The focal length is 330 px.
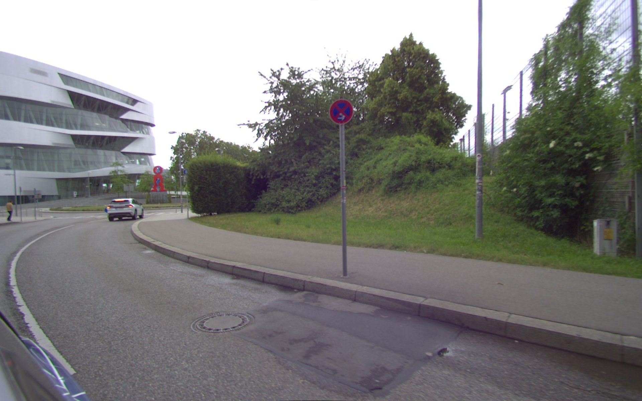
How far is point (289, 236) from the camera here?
11.0 m

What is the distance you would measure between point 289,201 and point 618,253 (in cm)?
1810

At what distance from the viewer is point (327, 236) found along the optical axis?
11114 mm

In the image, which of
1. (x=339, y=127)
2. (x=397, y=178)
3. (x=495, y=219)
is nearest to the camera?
(x=339, y=127)

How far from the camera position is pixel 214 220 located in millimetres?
19648

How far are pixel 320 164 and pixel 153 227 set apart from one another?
470 inches

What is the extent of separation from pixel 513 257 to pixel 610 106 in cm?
406

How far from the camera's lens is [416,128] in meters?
25.2

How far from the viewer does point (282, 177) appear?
24588mm

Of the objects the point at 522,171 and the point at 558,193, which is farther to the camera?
the point at 522,171

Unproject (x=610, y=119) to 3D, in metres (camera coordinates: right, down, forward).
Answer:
(6.65, -1.77, 7.54)

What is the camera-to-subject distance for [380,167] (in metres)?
19.2

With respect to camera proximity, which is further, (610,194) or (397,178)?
(397,178)

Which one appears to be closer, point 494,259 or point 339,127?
point 339,127

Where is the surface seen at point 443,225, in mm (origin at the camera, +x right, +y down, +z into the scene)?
(4298, 841, 11256)

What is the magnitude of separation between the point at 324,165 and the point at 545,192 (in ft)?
49.2

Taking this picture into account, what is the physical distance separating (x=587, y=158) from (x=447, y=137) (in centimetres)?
1757

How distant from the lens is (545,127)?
9140 millimetres

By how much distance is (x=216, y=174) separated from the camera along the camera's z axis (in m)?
22.2

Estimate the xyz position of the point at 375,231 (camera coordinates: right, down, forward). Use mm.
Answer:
(2176, 1151, 12280)

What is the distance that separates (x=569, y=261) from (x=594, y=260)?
1.32 ft

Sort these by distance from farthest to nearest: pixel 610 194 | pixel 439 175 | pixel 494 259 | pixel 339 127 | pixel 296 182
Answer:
pixel 296 182 → pixel 439 175 → pixel 610 194 → pixel 494 259 → pixel 339 127

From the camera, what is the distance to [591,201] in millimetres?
8334
